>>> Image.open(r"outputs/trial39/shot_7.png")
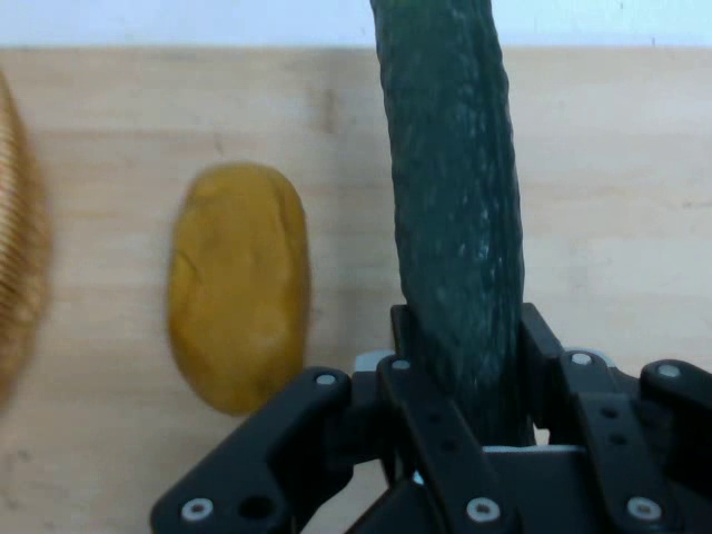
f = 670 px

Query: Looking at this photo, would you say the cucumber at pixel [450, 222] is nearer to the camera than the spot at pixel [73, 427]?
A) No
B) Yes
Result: B)
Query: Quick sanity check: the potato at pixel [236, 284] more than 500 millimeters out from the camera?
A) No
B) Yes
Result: A)
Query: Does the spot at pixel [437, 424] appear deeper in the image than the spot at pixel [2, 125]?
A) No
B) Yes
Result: A)
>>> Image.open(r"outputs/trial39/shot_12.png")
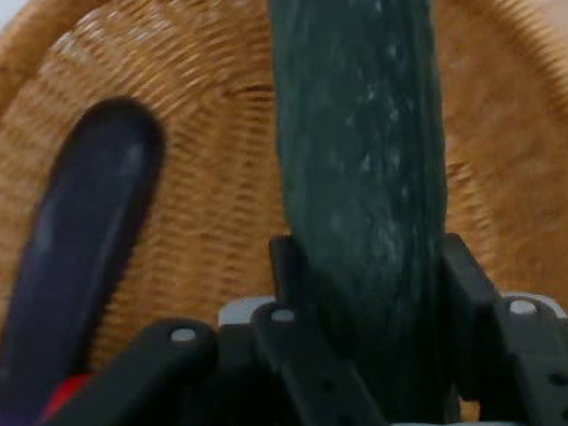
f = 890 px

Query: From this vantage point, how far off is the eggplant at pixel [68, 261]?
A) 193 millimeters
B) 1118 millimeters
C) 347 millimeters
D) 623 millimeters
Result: C)
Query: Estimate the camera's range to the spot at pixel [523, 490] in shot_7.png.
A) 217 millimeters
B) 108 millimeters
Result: B)
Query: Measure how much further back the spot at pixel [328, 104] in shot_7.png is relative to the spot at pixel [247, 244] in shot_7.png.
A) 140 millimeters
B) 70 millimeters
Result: B)
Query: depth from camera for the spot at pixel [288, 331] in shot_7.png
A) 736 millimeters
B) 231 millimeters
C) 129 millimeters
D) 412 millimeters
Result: B)
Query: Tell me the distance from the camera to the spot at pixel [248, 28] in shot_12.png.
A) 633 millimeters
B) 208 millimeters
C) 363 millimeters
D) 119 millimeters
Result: C)
